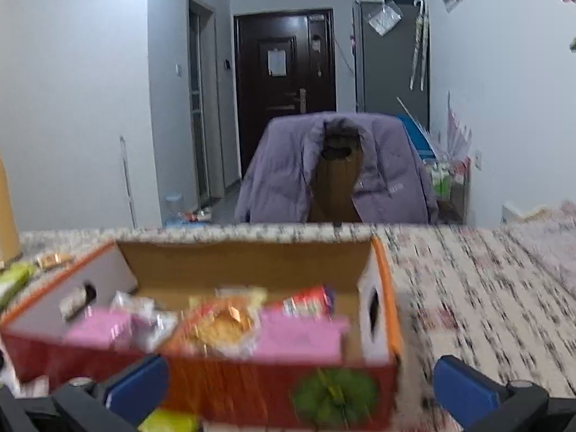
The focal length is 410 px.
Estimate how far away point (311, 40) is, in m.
4.285
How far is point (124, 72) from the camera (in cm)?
248.8
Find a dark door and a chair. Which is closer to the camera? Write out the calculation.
Dark door: at (282, 61), depth ≈ 440.9 cm
Chair: at (337, 179), depth ≈ 125.6 cm
Comparison: 125.6 < 440.9
Closer to the camera: chair
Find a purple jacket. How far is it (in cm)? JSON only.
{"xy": [381, 185], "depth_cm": 121.0}
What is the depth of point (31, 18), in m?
2.298
